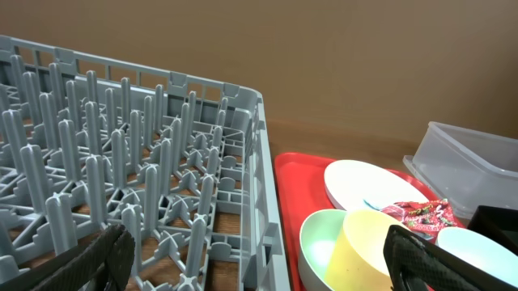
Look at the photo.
[request] From the camera's point of view, does the small red crinkled snack wrapper @ 426,217 need to move closer or farther to get to the yellow cup @ 357,272?
[reply] Closer.
[request] Direction check: does moving the red tray @ 299,166 to the small red crinkled snack wrapper @ 426,217 mean going left or right in the image?
[reply] Right.
[request] State which side of the image the yellow cup @ 357,272 should be moved toward to align with the gripper.
[reply] Left.
[request] The yellow cup @ 357,272 is staying where it is; to get the red tray @ 299,166 there, must it go farther from the camera or closer to it?
[reply] Closer.
[request] Considering only up and down in the image, which one takes the gripper toward the yellow cup @ 357,272?
[reply] Down.
[request] Tell me whether the small red crinkled snack wrapper @ 426,217 needs to go down or up in the image to reach the red tray @ 299,166.
[reply] Up.
